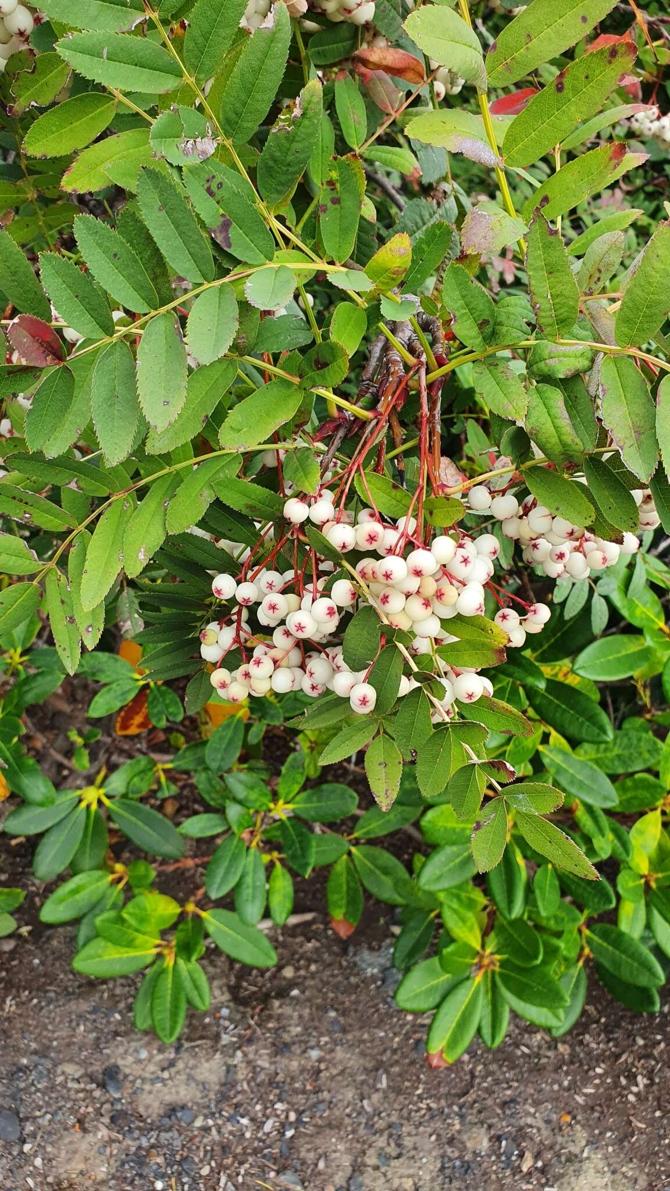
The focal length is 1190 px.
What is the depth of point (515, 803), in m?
0.35
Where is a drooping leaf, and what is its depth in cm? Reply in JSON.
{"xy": [630, 413], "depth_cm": 31.2}
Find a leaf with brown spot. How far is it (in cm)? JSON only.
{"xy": [391, 62], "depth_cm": 42.1}
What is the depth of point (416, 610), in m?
0.33
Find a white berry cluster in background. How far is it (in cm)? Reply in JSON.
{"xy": [334, 598], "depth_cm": 33.6}
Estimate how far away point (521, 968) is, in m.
0.58
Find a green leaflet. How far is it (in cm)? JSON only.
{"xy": [565, 103], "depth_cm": 34.6}
